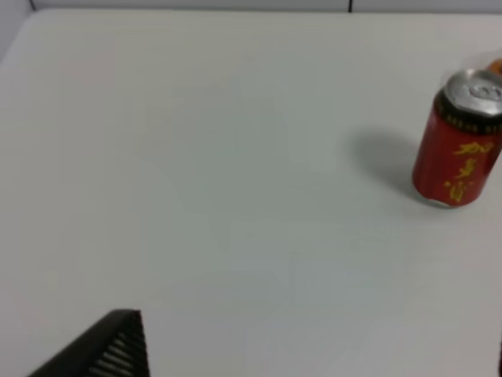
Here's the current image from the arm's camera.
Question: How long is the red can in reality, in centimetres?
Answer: 12.0 cm

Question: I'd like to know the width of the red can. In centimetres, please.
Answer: 6.2 cm

